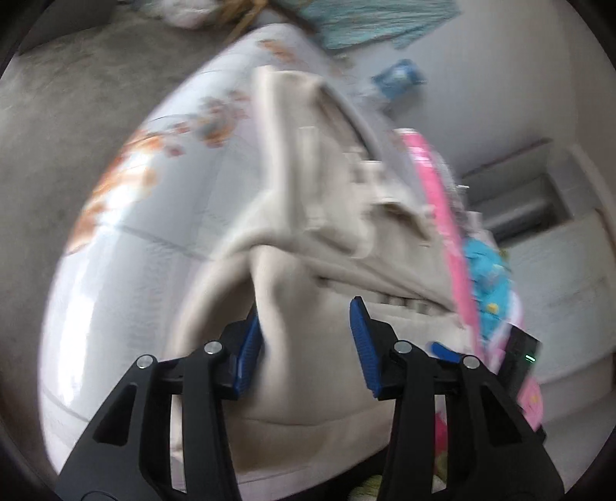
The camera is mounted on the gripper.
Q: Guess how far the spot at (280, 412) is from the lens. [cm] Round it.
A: 9
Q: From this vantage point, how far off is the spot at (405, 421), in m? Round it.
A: 0.04
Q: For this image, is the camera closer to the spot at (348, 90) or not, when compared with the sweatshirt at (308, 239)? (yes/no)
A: no
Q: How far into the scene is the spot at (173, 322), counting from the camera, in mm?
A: 81
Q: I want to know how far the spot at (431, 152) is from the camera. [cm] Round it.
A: 79
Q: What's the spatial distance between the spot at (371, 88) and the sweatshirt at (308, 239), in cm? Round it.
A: 191
